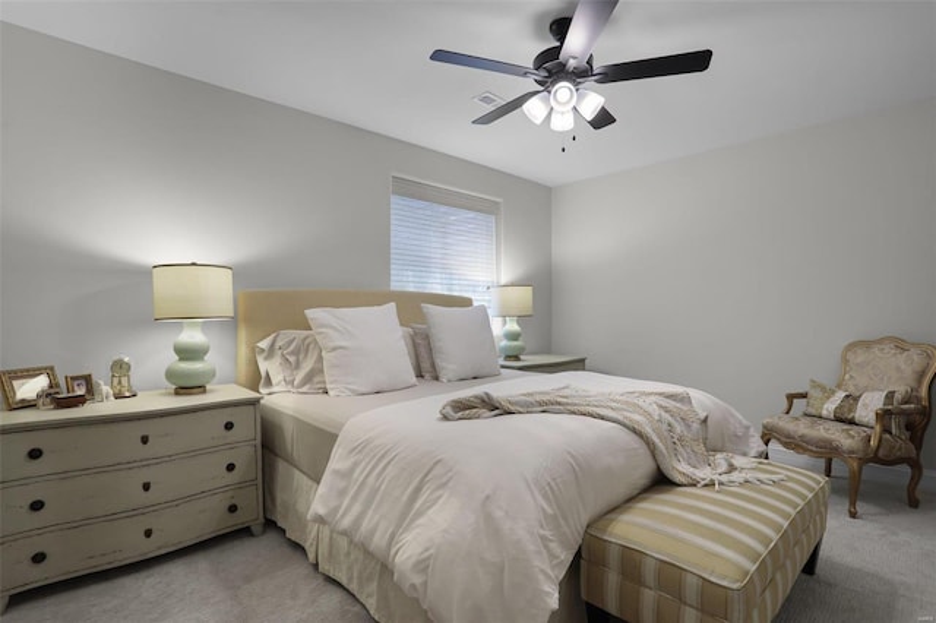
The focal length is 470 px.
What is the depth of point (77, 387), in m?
2.195
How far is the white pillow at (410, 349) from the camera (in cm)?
307.4
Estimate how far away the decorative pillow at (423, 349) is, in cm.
310.0
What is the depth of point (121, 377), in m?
2.321
